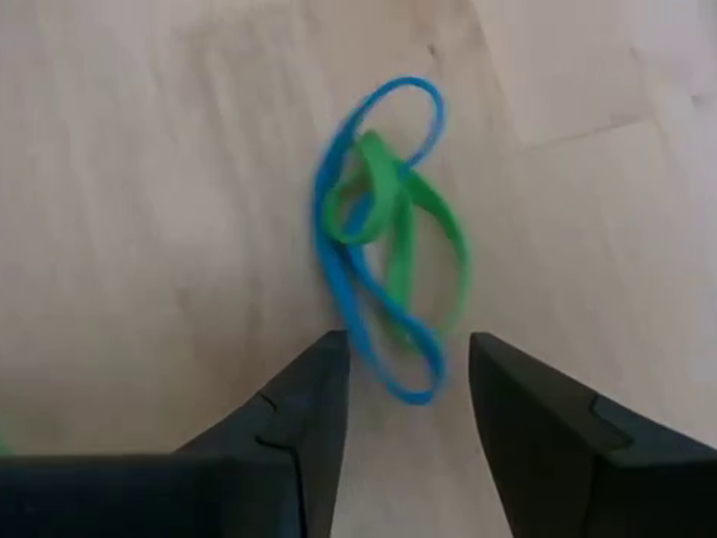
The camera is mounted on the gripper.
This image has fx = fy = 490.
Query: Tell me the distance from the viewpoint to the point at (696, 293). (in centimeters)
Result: 13.6 centimeters
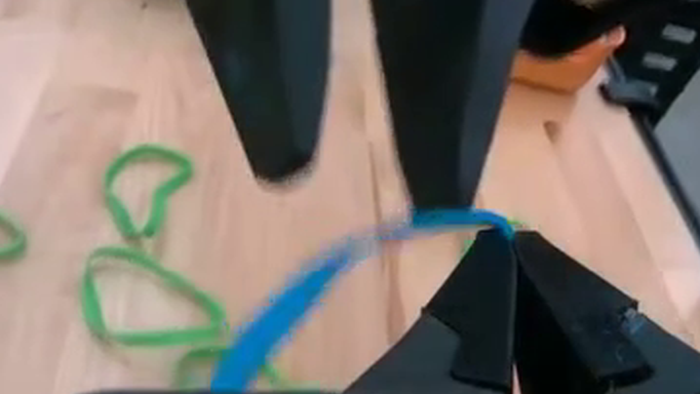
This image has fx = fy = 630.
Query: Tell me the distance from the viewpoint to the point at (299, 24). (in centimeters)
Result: 9.3 centimeters
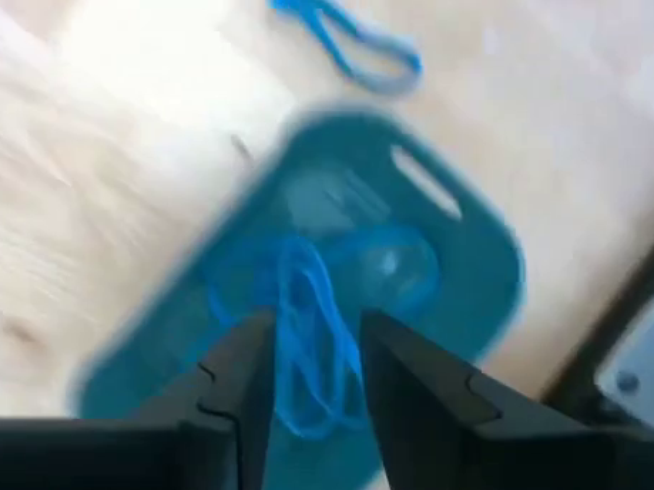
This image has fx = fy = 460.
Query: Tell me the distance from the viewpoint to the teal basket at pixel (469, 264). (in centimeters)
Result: 19.2 centimeters
